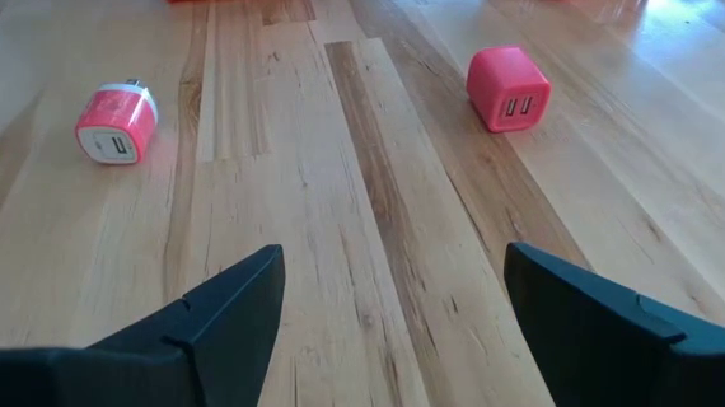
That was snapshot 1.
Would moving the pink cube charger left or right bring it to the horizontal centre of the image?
left

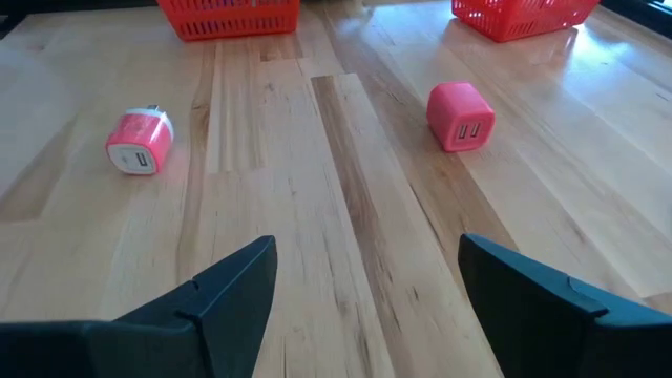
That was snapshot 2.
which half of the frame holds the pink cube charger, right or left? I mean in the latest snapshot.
left

